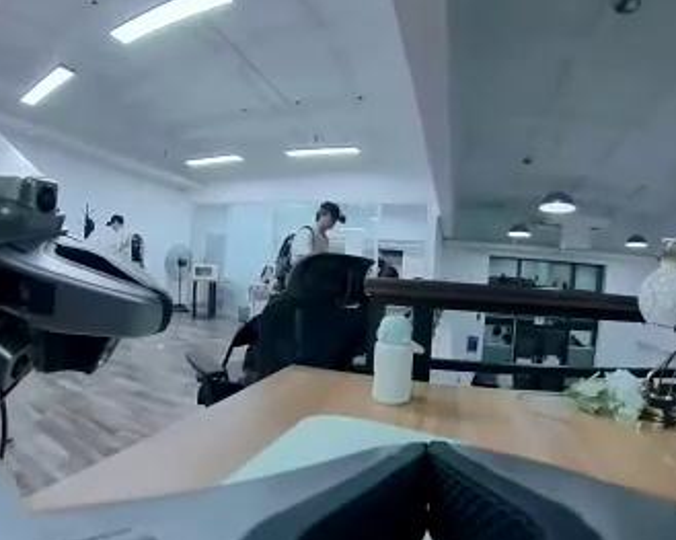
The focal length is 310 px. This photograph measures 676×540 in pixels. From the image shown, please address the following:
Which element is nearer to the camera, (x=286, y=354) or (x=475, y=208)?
(x=286, y=354)

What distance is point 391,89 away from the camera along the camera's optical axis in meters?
4.180

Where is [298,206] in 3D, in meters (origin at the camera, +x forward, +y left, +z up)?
(6.316, 0.795, 1.263)

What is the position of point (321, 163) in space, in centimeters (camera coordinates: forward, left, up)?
(602.7, 36.6, 206.6)

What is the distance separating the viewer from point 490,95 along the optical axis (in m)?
3.425

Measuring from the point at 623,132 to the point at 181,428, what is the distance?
18.332 ft

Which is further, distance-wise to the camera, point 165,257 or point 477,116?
point 165,257

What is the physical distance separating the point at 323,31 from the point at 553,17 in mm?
2513

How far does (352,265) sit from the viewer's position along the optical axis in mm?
1056

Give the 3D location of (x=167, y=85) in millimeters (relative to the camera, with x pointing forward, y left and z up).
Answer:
(4501, 2801, 2851)

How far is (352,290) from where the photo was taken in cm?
105.5

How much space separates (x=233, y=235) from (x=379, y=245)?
10.084ft

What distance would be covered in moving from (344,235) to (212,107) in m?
3.267

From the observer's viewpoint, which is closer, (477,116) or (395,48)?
(395,48)

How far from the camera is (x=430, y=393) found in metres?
0.683

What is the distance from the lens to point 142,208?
5940 millimetres

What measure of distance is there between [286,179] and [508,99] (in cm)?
441.7

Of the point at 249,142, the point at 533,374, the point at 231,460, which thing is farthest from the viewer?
the point at 249,142

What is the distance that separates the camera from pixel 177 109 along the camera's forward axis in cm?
523.3

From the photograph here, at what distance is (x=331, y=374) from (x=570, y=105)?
4482 millimetres

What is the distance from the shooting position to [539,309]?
29.47 inches

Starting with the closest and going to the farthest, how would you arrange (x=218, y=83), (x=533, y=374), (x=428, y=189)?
(x=533, y=374) → (x=218, y=83) → (x=428, y=189)

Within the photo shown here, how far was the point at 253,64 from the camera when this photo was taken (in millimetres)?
4021
